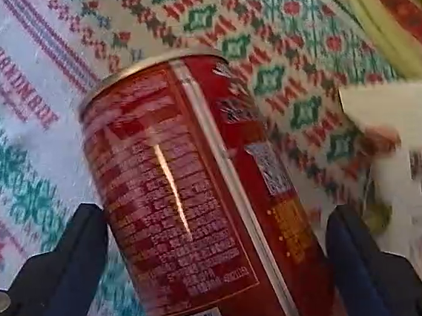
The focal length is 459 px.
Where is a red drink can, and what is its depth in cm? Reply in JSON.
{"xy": [209, 213], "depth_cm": 9.5}
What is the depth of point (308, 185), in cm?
15.2
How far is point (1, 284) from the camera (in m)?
0.130
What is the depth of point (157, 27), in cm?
16.8
